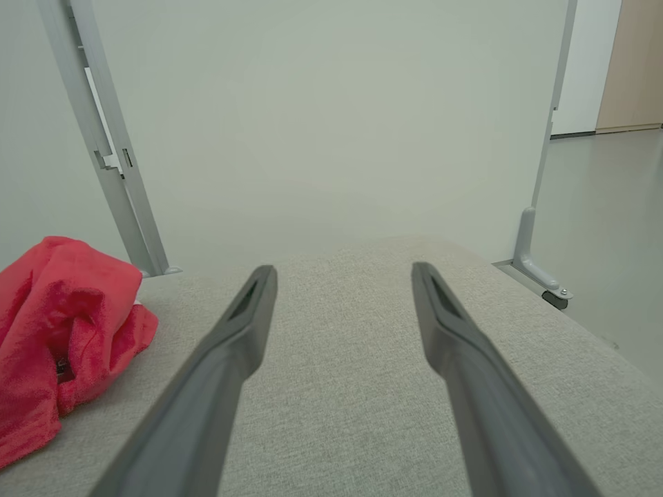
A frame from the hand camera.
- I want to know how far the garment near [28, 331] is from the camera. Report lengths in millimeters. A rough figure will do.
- 232 millimetres from the camera.
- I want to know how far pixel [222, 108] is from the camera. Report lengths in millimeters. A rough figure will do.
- 655 millimetres from the camera.
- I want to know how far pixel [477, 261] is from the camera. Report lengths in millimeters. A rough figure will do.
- 473 millimetres from the camera.
